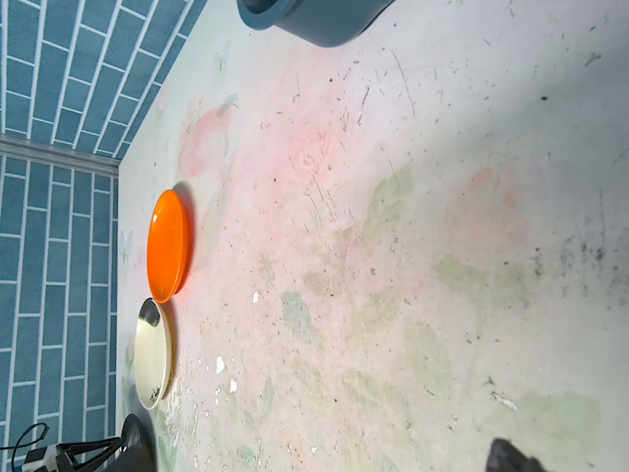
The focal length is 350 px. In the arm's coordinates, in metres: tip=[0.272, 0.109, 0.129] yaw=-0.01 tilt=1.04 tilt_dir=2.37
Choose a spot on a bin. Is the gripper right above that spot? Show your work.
Bin: at (323, 5)
Going straight down, the gripper lands at: (497, 399)
Offset right in the image: about -0.059 m
Offset up in the image: about 0.213 m
Image right, in the arm's axes = (cos(yaw), sin(yaw)) = (cos(-0.01), sin(-0.01)) = (1.000, -0.010)
Image up, in the arm's axes = (-sin(yaw), cos(yaw)) = (0.010, 1.000)
Move = offset right * image right + offset up * image up = -0.059 * (1.000, -0.010) + 0.213 * (0.010, 1.000) = (-0.057, 0.214) m
Goal = tip + move = (0.272, 0.109) + (-0.057, 0.214) = (0.215, 0.323) m
Distance to move = sqrt((-0.057)^2 + 0.214^2) = 0.221 m
Lined up (within 0.02 m)? 0.221 >= 0.02, so no
